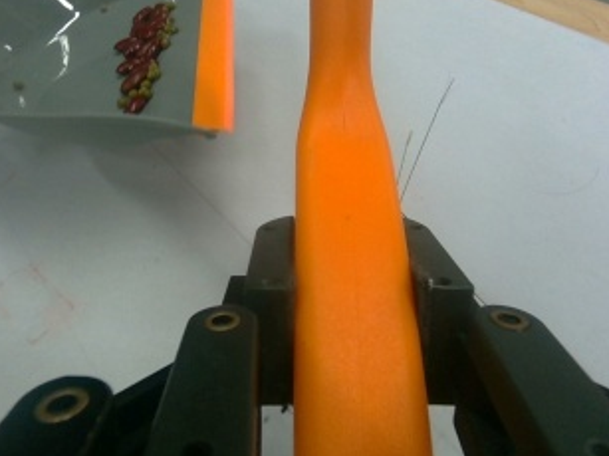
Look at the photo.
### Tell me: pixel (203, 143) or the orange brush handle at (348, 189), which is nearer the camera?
The orange brush handle at (348, 189) is the nearer one.

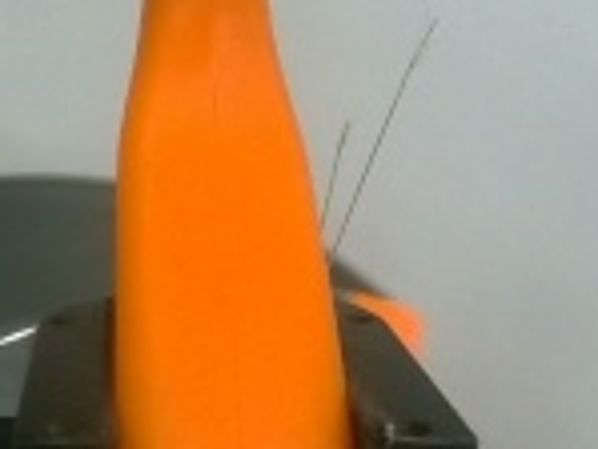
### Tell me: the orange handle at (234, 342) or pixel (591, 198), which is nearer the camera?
The orange handle at (234, 342) is the nearer one.

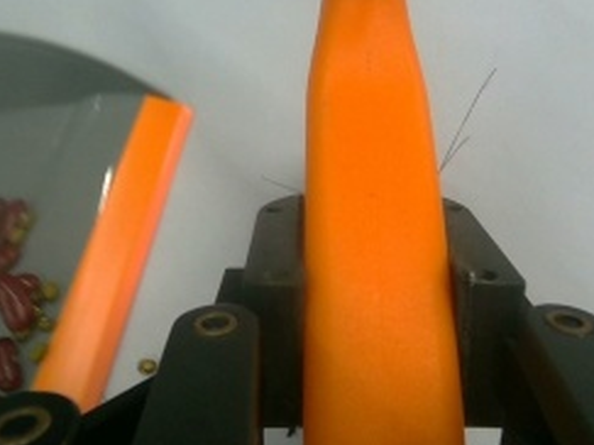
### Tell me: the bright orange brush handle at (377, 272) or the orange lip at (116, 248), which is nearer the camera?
The bright orange brush handle is the nearer one.

